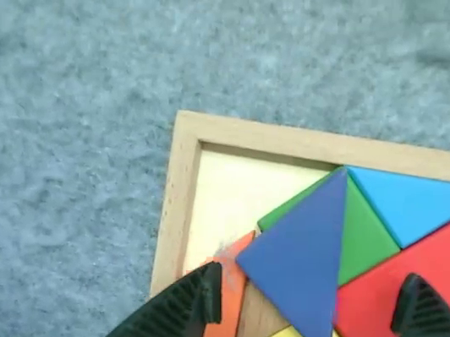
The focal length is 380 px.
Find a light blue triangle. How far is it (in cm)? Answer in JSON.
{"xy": [414, 207], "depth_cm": 12.4}
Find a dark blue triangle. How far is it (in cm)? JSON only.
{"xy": [304, 254], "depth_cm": 12.4}
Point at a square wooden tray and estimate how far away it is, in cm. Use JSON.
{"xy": [191, 139], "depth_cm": 13.4}
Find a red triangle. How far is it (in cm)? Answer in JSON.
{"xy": [430, 270], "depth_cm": 12.6}
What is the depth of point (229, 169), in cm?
14.0
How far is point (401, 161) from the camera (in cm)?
12.4
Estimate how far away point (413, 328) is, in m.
0.093
